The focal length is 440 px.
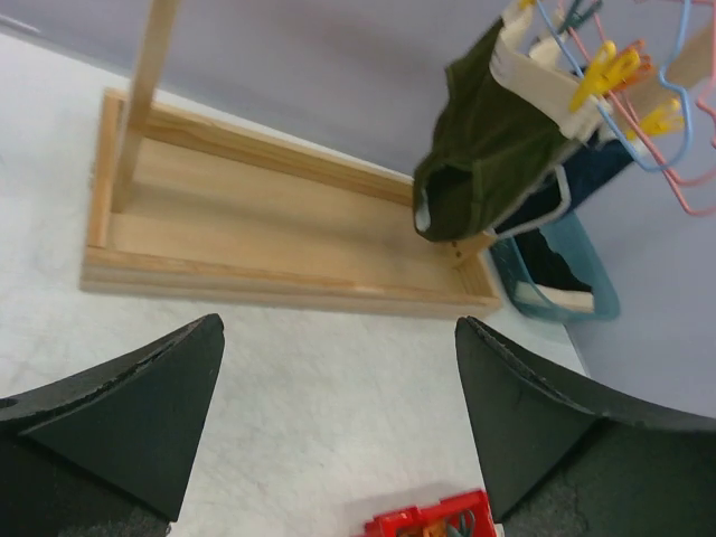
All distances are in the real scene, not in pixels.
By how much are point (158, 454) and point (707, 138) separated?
3.250ft

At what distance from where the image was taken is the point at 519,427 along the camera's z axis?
0.303 ft

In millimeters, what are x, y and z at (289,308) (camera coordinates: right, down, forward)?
(-80, 41, 529)

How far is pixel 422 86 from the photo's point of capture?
723 millimetres

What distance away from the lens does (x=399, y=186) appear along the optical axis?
74.2cm

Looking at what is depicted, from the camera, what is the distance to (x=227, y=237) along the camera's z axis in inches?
20.85

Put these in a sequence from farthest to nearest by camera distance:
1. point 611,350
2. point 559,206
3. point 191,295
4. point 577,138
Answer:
point 611,350 → point 559,206 → point 191,295 → point 577,138

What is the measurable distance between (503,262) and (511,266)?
24 mm

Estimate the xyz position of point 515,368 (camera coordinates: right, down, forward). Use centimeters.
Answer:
(3.5, 2.1, 9.6)

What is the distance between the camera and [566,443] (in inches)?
2.82

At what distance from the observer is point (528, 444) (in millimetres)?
88

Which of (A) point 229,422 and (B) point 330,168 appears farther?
(B) point 330,168

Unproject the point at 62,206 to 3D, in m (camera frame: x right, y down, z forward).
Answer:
(-0.299, -0.068, 0.443)

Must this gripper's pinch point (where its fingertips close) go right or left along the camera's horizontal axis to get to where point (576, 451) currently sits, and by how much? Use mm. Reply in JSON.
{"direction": "right", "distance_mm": 40}

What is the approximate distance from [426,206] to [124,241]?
0.336 meters

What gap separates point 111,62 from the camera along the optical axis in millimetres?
592

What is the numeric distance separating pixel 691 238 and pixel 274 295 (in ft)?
2.439

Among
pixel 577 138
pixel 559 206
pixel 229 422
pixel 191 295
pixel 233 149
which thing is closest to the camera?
pixel 577 138

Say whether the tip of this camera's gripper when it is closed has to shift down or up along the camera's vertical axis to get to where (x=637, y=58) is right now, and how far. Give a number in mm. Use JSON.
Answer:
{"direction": "up", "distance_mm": 180}

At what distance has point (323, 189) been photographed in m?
0.678

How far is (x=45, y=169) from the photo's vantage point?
454 millimetres

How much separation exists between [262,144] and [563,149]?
0.378m

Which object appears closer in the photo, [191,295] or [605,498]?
[605,498]

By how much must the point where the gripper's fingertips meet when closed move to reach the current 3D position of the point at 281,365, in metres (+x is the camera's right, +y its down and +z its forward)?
(-0.077, 0.083, 0.333)

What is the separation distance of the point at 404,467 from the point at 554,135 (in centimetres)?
38.1

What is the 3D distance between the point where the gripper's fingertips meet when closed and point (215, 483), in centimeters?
31.3
